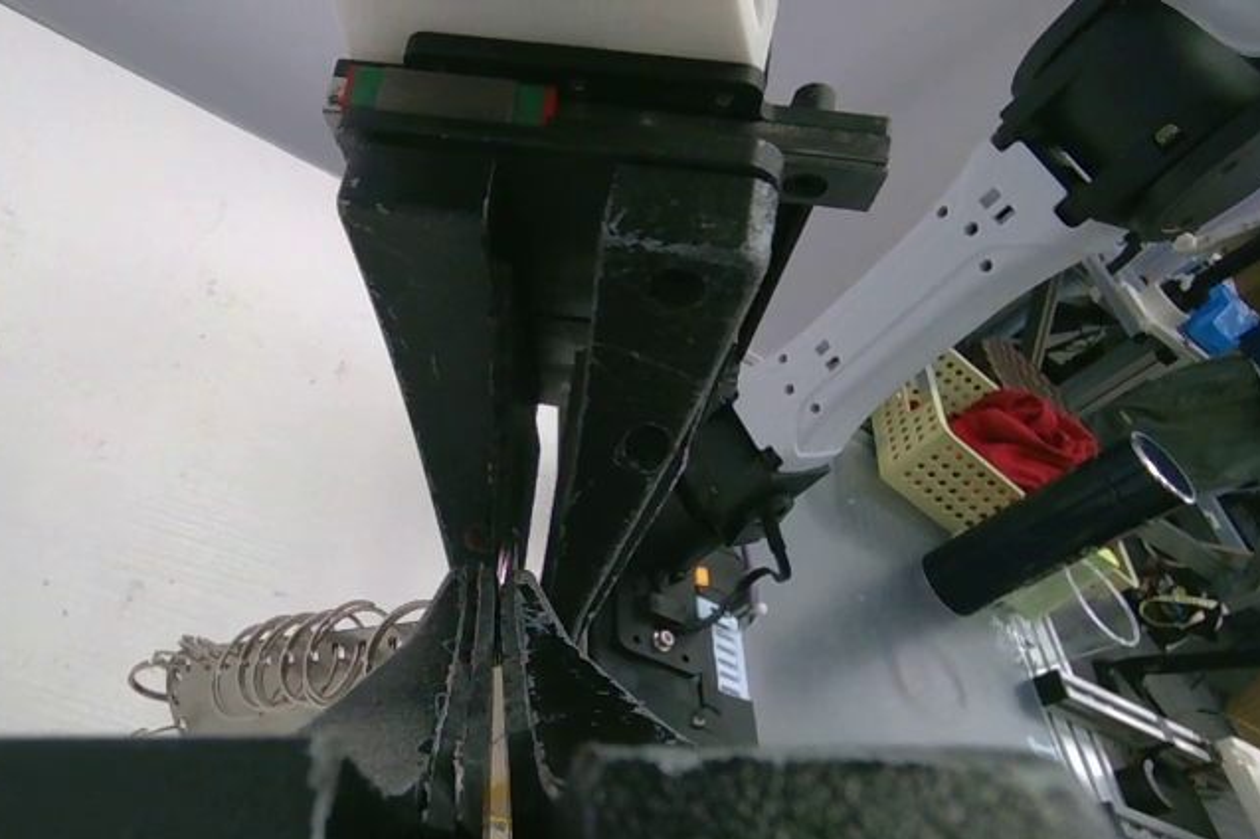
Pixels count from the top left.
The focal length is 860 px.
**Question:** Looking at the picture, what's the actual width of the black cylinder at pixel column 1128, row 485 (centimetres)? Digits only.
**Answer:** 6.8

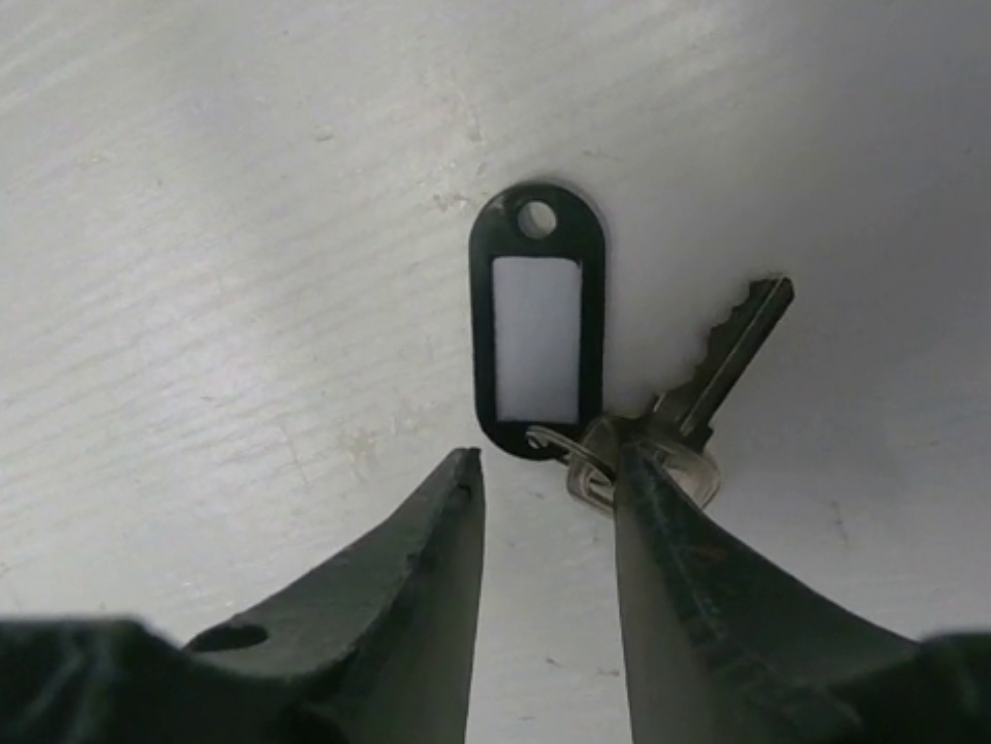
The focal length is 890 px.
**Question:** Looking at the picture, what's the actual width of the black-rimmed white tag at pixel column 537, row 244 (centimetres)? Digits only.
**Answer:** 2.3

